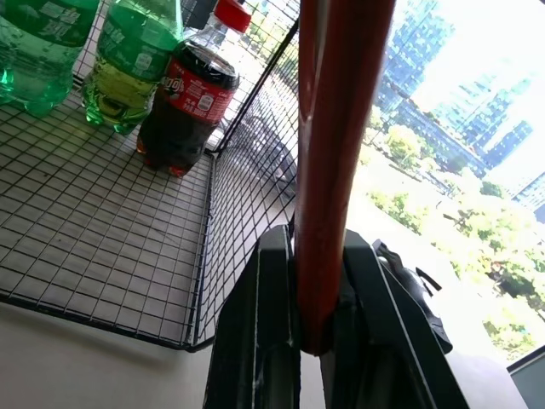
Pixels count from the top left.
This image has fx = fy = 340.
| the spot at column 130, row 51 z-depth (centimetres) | 25.9 |
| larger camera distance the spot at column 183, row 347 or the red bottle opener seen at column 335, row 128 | spot at column 183, row 347 |
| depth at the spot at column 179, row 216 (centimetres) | 28.6 |
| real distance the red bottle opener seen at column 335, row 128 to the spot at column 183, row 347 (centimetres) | 18.1 |
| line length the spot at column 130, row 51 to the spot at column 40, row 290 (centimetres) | 18.6 |
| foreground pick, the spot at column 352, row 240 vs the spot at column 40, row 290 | spot at column 352, row 240 |
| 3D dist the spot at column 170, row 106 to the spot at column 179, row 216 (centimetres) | 9.0 |
